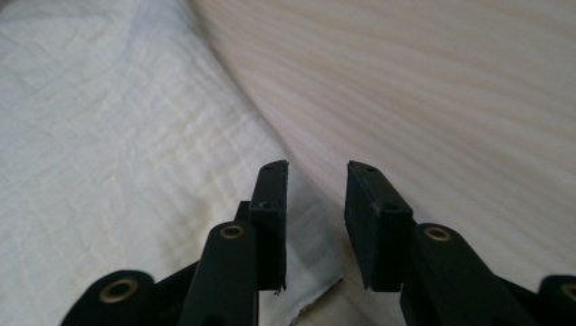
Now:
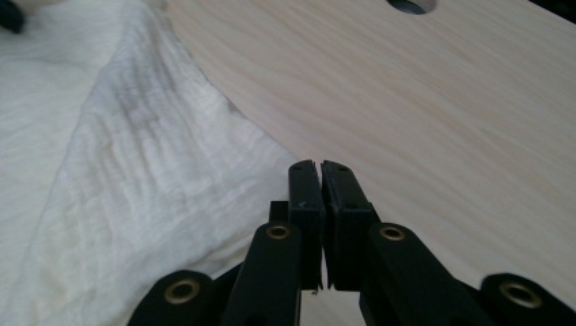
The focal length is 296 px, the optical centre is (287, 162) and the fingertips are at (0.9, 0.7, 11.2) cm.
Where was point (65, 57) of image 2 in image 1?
[88, 8]
